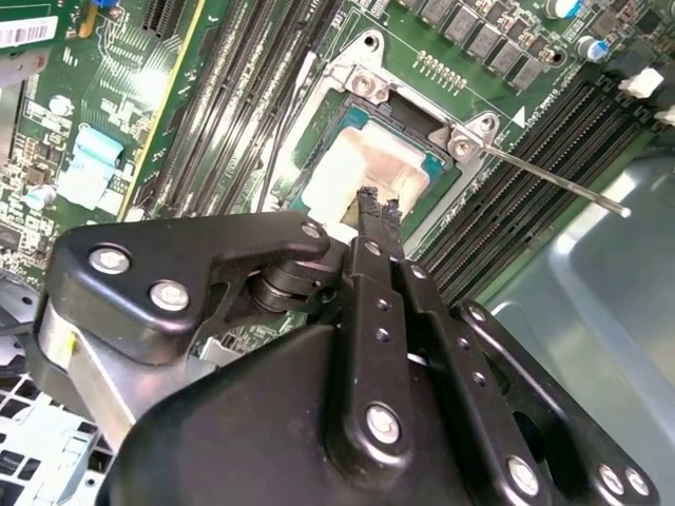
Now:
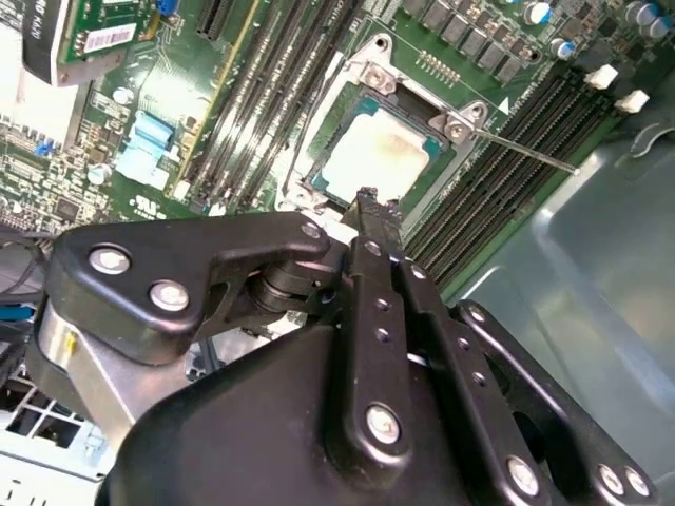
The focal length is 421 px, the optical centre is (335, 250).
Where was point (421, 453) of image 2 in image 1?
on the gripper
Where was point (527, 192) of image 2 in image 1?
[545, 218]
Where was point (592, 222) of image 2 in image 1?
[625, 258]
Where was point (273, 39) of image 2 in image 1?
[238, 37]
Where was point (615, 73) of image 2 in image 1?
[660, 78]
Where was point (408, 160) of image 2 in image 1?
[404, 181]
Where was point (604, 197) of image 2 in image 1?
[640, 227]
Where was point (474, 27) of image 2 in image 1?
[484, 23]
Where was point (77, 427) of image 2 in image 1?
[20, 488]
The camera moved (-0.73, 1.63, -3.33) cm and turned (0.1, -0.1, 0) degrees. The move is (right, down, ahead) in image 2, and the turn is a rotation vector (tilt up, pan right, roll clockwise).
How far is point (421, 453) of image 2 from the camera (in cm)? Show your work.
Same point in image 1: it moves with the camera, so can't triangulate
Depth ≈ 6.9 cm
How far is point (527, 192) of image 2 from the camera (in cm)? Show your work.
Same point in image 1: (545, 218)
Lens distortion: small
With the camera's turn undone = (545, 218) rotated by (-0.1, 0.1, 0) degrees = (546, 219)
Parallax in y = 219 − 192 = 27 px
Pixels from centre = 219 − 250 = -31 px
Depth = (focal length × move down − pixels from centre × move ahead) ÷ parallax = (421 × 1.63 − (-31) × (-3.33)) ÷ 27 = (686.23 − 103.23) ÷ 27 = 583 ÷ 27 = 21.6 cm
